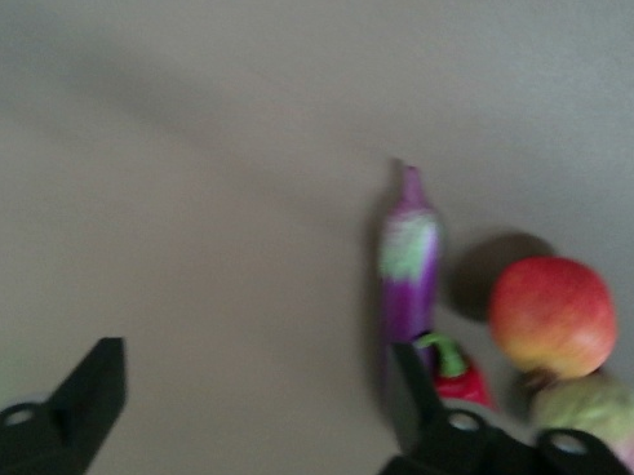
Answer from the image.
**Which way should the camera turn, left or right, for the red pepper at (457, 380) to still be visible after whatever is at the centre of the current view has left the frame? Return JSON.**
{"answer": "right"}

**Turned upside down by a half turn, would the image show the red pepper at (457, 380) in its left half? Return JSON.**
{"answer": "yes"}

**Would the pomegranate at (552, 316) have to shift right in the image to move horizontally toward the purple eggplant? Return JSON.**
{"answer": "no"}

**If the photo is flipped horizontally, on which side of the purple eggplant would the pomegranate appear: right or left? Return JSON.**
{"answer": "left"}

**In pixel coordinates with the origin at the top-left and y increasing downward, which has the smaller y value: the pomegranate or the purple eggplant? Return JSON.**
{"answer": "the purple eggplant"}

